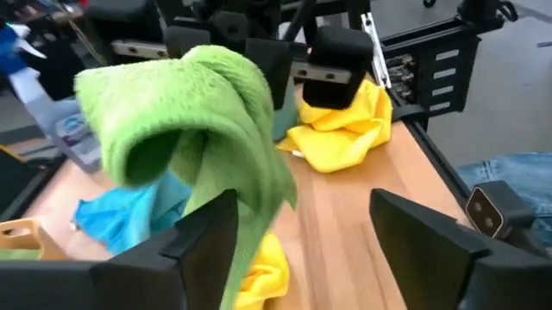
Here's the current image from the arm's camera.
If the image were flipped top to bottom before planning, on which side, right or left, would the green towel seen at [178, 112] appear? left
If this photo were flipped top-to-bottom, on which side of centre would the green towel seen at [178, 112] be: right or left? left
